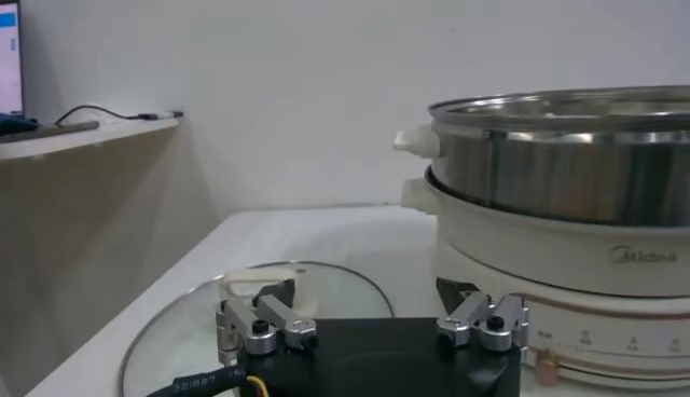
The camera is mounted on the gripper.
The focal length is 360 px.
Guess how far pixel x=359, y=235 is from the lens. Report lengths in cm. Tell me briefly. Looks like 61.1 centimeters.
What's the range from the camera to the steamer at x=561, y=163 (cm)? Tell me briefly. Estimated at 23.8 centimeters.
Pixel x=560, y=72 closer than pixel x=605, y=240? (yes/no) no
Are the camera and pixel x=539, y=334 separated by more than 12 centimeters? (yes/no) yes
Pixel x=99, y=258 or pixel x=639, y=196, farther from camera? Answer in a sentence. Pixel x=99, y=258 is more distant.
